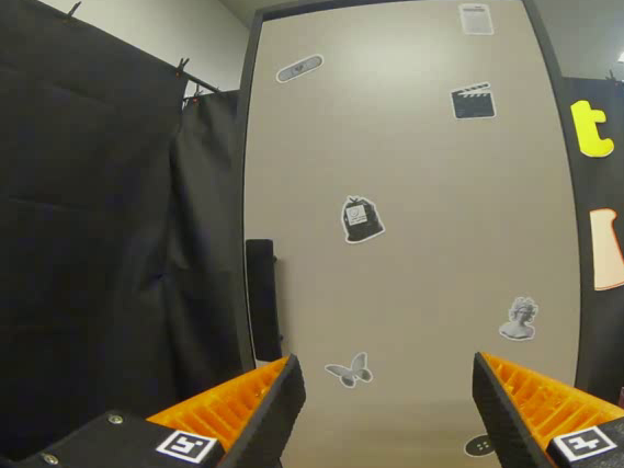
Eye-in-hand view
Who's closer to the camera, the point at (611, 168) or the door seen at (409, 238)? It looks like the door seen at (409, 238) is nearer.
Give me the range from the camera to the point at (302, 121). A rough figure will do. I'd say 384 millimetres.
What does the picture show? A gripper with orange ribbed fingers faces a beige, dark-framed panel dotted with grey stickers, with black curtains on either side.
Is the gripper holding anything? No, the gripper is open and empty.
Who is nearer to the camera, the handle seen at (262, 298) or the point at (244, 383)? The point at (244, 383) is closer.
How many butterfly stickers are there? Just one.
